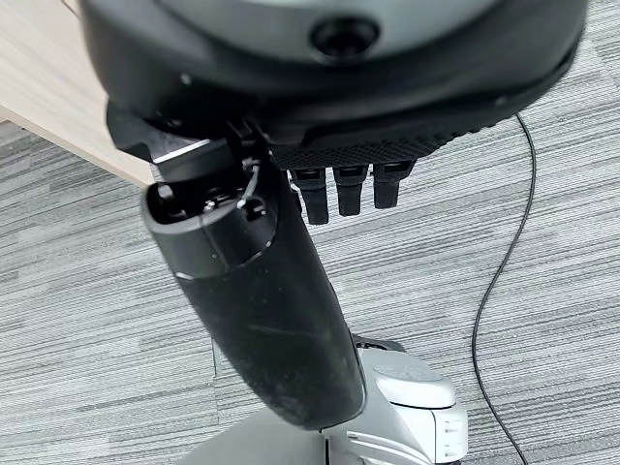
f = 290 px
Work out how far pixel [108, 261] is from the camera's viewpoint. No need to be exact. 77 cm
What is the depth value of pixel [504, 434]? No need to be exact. 53 cm
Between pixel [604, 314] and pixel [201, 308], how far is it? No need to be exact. 73 cm
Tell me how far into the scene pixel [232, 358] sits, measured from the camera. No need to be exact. 9 cm
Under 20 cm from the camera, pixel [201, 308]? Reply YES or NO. YES
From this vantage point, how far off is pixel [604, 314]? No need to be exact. 53 cm
